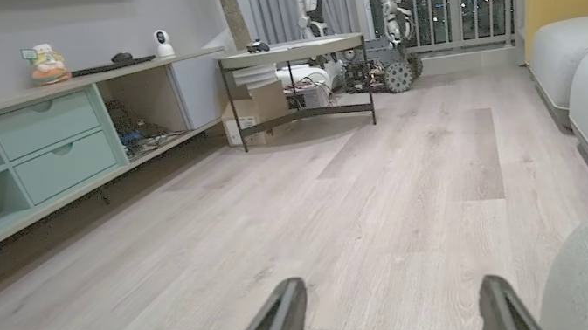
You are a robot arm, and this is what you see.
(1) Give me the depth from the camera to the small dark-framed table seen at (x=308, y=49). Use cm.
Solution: about 239.8 centimetres
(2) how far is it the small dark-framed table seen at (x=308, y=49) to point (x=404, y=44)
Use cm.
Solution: about 133.4 centimetres
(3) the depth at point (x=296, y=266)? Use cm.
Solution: about 119.3 centimetres
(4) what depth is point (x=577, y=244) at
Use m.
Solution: about 0.434 metres
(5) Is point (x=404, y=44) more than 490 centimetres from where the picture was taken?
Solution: no
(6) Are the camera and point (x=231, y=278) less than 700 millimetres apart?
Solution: no
